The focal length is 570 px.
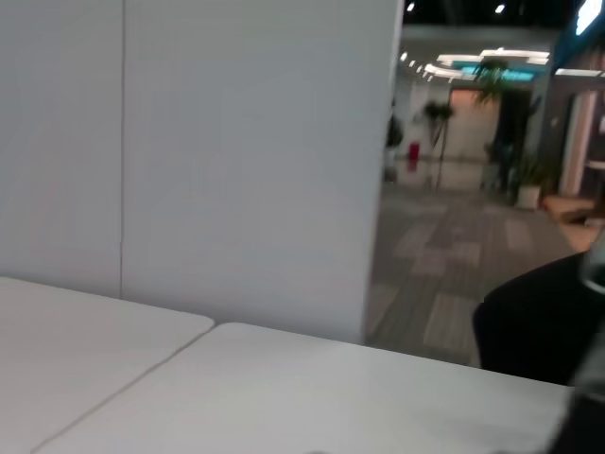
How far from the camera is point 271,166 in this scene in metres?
0.809

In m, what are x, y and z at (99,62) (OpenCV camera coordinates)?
(-0.288, -0.246, 0.854)

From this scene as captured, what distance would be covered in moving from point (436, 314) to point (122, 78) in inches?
95.72

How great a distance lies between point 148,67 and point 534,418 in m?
0.671

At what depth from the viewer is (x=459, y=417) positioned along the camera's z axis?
61.5 centimetres

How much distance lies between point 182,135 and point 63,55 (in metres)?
0.222

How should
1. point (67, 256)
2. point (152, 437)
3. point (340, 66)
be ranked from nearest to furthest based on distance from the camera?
1. point (152, 437)
2. point (340, 66)
3. point (67, 256)

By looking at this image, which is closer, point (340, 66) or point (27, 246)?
point (340, 66)

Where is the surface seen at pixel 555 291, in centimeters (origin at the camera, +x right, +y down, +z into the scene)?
(38.4, 9.2, 86.0)

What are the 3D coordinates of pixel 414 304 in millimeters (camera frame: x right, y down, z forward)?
(642, 401, 3121)

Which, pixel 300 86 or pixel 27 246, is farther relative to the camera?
pixel 27 246

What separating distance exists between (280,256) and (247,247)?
2.06 inches

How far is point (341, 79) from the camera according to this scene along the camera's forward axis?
2.482 feet

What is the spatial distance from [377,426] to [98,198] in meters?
0.560

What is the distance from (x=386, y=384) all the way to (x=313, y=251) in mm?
220

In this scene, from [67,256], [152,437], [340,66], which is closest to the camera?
[152,437]

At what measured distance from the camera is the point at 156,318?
837 mm

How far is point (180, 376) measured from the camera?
0.662 metres

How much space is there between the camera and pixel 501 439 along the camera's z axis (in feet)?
1.891

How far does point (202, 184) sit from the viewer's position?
84.6 centimetres

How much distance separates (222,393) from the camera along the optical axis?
628 millimetres

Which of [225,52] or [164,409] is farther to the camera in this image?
[225,52]

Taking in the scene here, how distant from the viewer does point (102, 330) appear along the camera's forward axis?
0.781 meters
